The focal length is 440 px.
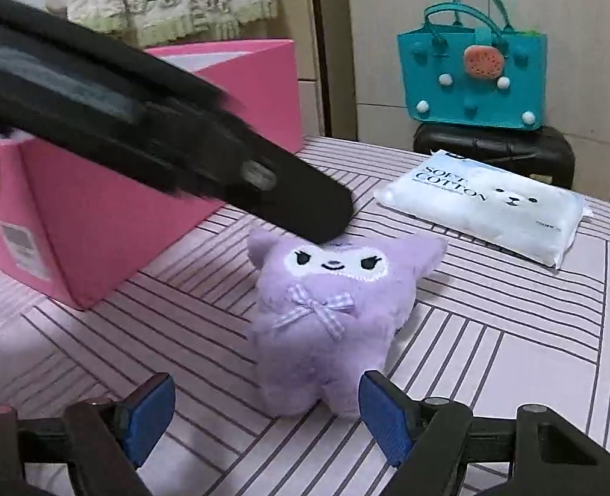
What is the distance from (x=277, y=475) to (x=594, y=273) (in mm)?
233

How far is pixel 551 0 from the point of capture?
2.588 feet

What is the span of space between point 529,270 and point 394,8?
3.107 ft

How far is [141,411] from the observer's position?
0.098 meters

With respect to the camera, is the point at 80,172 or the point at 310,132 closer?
the point at 80,172

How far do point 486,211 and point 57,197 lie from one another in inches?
10.24

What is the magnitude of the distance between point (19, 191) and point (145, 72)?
18.1 centimetres

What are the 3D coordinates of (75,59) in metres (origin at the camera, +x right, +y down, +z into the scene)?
(-0.037, -0.032, 0.062)

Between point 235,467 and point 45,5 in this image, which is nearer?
point 235,467

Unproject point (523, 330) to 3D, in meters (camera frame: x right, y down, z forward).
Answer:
(0.116, 0.041, 0.213)

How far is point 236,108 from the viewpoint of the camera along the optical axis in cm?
33.6

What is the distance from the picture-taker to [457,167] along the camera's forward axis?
334 mm

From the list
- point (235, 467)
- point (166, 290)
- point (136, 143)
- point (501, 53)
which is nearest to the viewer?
point (136, 143)

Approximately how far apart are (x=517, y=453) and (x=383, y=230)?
0.240 meters

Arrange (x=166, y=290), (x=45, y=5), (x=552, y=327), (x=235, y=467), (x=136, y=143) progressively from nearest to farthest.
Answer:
(x=136, y=143) → (x=235, y=467) → (x=552, y=327) → (x=166, y=290) → (x=45, y=5)

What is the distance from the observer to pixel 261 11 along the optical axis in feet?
3.632

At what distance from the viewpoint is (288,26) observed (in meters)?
1.251

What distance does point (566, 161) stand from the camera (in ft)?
2.587

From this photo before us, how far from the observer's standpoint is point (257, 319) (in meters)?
0.195

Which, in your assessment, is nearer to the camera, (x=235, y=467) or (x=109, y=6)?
(x=235, y=467)

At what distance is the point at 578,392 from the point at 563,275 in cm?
9.7

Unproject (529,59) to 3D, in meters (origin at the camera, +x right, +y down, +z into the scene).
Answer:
(0.450, -0.378, 0.756)

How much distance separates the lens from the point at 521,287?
24.3cm
